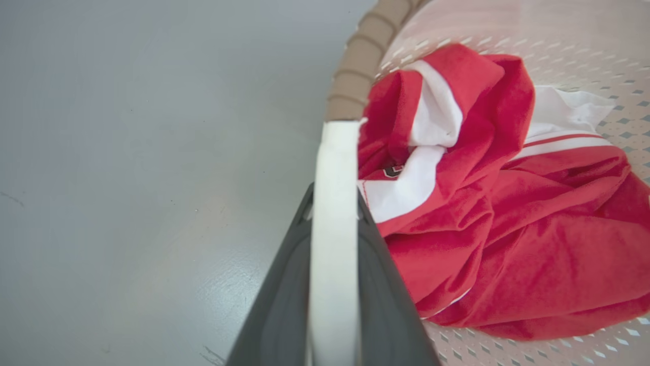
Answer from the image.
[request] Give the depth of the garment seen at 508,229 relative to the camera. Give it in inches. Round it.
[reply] Around 6 in.
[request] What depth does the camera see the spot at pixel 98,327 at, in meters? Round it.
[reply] 0.19 m from the camera.
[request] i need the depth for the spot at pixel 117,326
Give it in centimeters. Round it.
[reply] Its depth is about 19 cm.
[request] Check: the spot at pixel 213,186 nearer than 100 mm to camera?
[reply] No
